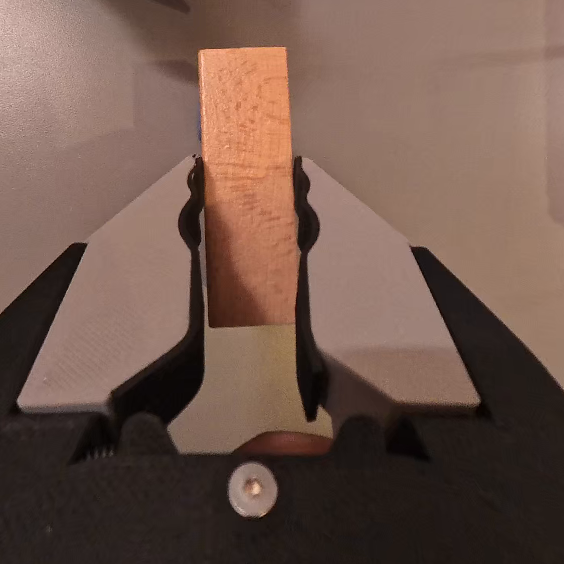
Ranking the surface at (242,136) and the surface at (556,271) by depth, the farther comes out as the surface at (556,271).
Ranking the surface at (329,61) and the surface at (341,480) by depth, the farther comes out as the surface at (329,61).
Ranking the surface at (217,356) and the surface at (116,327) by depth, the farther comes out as the surface at (217,356).
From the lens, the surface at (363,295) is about 8.5 centimetres away.
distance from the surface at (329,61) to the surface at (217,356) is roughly 17.5 centimetres
